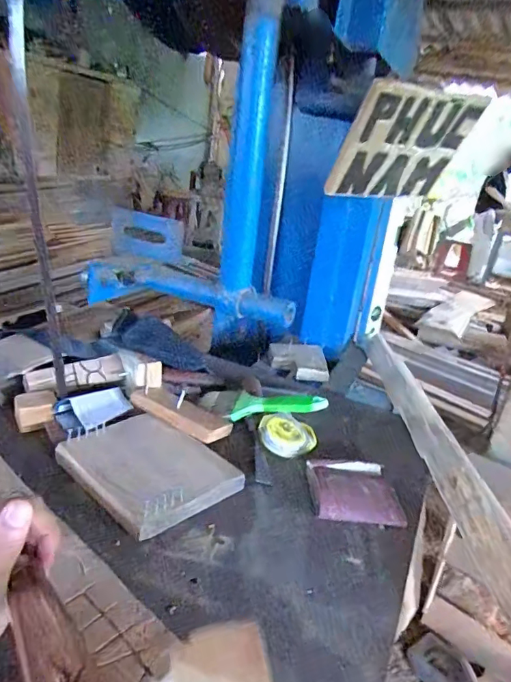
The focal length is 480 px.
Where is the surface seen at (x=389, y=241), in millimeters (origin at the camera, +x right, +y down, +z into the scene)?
(272, -201, 978)

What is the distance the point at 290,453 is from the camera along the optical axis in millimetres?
636

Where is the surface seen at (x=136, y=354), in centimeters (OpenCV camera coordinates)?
(-17.8, 2.0, 72.0)

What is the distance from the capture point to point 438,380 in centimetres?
251.2

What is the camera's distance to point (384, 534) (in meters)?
0.534

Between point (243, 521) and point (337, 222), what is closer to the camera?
point (243, 521)

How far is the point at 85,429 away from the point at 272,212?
578 mm

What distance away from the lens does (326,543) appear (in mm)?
516

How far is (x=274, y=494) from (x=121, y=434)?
0.677ft

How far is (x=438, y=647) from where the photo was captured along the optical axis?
1.181 m

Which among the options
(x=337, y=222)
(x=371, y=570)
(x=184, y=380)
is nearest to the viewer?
(x=371, y=570)

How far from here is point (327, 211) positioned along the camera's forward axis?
0.921m

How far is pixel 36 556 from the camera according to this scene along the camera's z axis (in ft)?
1.053

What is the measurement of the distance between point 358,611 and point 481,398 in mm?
2148

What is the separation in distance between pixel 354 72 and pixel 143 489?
23.83 inches

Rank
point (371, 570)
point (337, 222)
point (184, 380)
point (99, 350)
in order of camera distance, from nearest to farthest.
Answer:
point (371, 570) < point (99, 350) < point (184, 380) < point (337, 222)

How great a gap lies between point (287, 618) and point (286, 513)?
0.430 feet

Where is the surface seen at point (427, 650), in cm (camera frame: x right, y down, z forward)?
(42.3, 75.9, 118.5)

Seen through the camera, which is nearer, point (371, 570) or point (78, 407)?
point (371, 570)

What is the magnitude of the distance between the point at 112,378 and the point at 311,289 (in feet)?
1.529

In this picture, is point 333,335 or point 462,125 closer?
point 462,125

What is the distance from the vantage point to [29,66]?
2.578 feet

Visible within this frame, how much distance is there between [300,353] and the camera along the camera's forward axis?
0.938 metres
